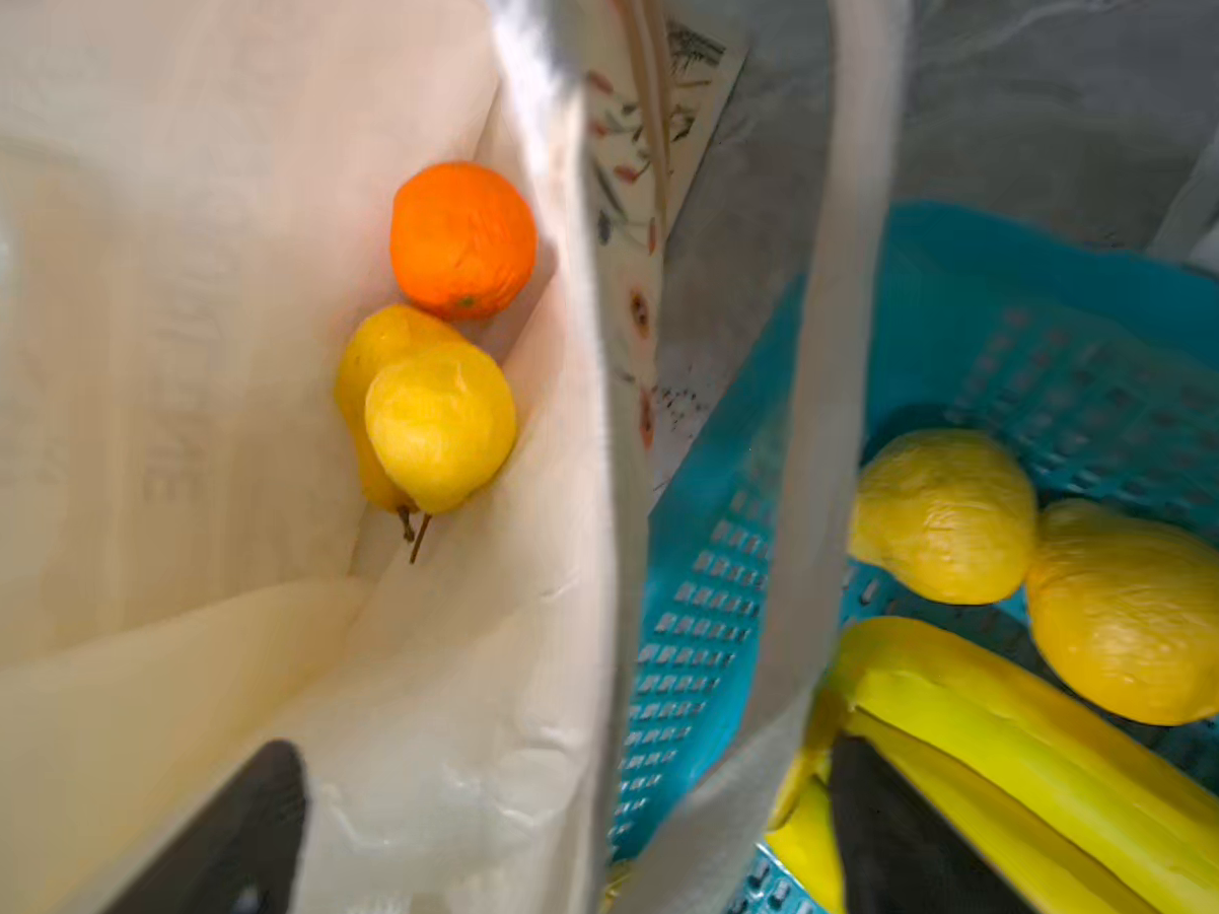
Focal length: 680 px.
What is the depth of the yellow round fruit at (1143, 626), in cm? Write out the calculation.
Actual size ≈ 5.3 cm
Edges: (1117, 713), (1173, 528)
Size in the image = √((1173 - 1117)² + (713 - 528)²) = 193 px
Depth = focal length × actual size / size in the image = 680 × 5.3 / 193 = 18.7 cm
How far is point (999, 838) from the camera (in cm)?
20.2
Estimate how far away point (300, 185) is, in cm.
30.5
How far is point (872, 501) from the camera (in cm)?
23.2
